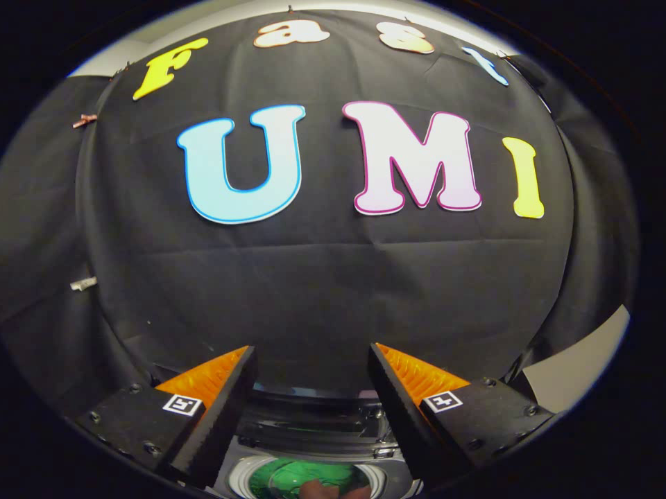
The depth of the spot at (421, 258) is 523 millimetres.
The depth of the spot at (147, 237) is 482 millimetres.
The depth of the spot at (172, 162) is 449 millimetres.
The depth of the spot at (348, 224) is 503 millimetres.
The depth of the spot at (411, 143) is 470 millimetres.
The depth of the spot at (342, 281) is 526 millimetres.
